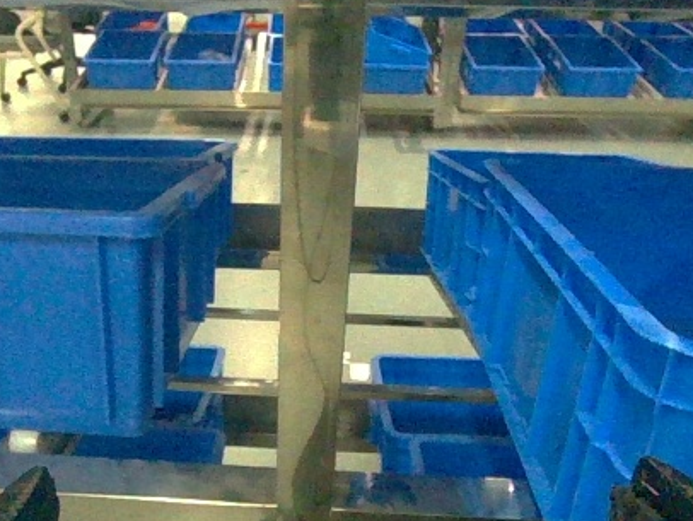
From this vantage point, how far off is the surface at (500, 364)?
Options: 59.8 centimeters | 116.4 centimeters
59.8 centimeters
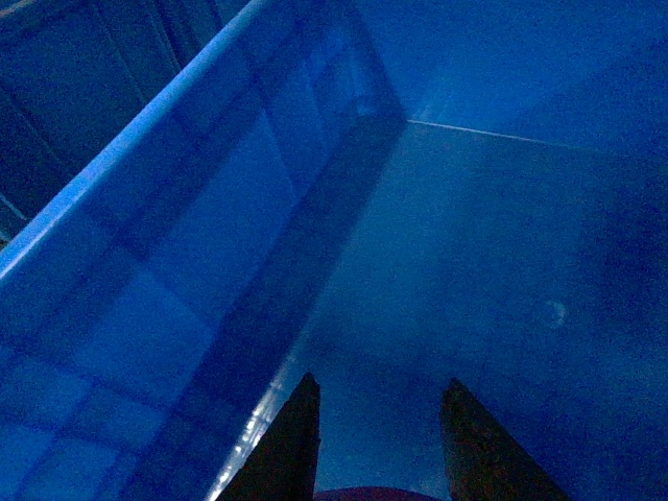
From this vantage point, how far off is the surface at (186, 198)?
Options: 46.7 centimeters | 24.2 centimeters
24.2 centimeters
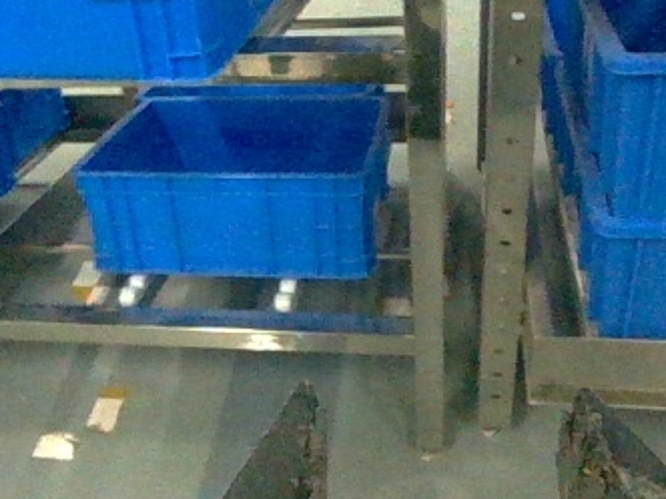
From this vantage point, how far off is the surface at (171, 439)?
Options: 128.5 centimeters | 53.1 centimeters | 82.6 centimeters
128.5 centimeters
